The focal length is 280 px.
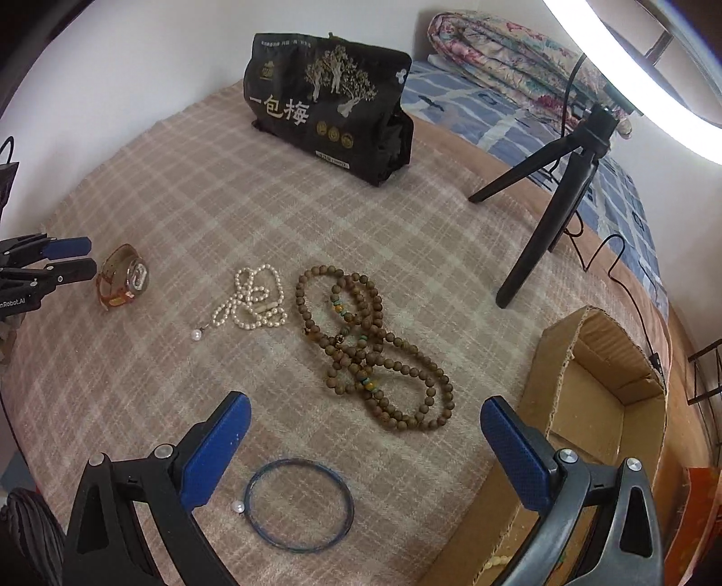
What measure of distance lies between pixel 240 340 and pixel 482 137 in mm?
518

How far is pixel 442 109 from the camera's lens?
0.428m

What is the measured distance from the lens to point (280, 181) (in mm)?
256

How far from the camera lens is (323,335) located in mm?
186

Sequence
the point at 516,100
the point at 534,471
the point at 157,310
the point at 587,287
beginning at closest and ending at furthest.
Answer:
the point at 534,471
the point at 157,310
the point at 587,287
the point at 516,100

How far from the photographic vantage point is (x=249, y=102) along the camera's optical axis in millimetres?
270

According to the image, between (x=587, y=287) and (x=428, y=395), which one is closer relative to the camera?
(x=428, y=395)

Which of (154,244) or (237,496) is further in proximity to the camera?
(154,244)

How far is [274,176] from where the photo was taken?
26.0 centimetres

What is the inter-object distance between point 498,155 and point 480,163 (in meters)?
0.115

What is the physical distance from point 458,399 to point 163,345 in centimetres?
22.6

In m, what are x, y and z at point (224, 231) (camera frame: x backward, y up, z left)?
(-0.222, 0.074, 0.125)

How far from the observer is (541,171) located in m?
0.401

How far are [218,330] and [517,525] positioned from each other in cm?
27.2

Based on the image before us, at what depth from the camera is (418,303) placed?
0.706 feet

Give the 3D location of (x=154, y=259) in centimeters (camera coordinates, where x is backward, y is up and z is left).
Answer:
(-20.0, 5.0, 19.3)

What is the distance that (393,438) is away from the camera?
0.169 meters
